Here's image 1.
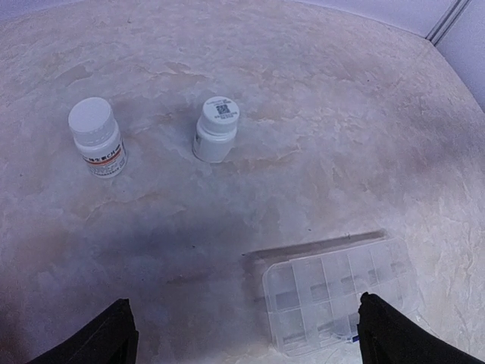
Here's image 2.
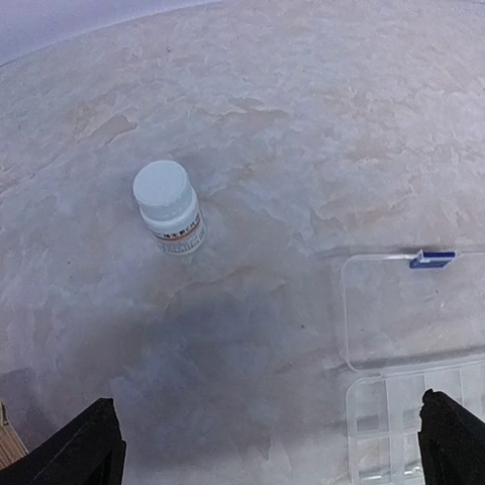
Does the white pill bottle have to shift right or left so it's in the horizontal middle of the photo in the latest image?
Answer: right
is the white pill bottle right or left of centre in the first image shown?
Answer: left
